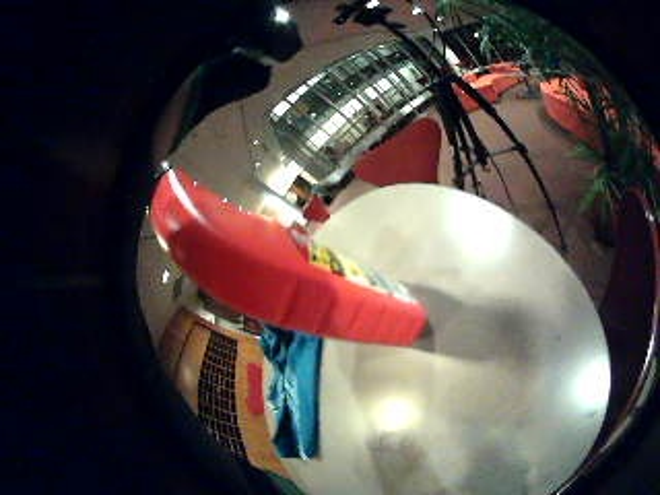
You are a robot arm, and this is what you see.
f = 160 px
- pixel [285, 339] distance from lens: 11.7 in.
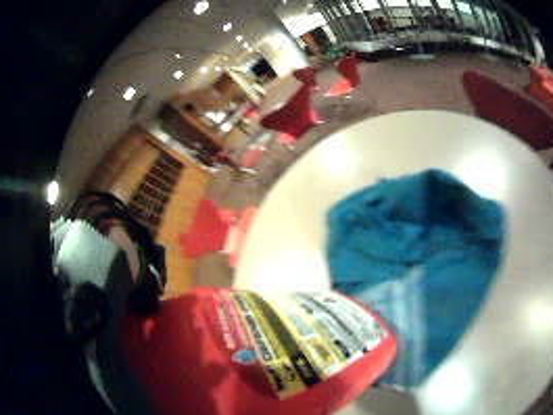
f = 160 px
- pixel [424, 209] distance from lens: 6.9 in.
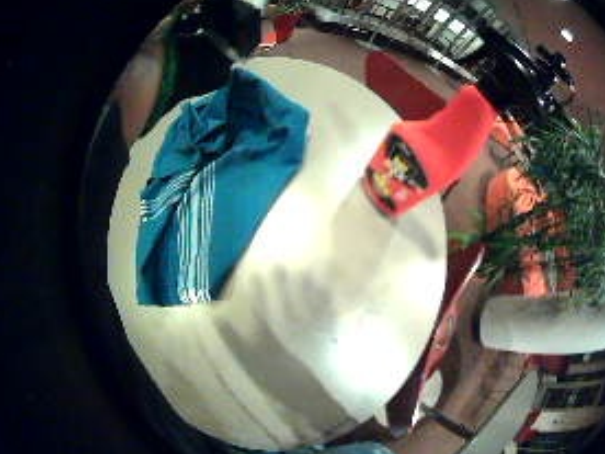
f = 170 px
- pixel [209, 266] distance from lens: 9.0 in.
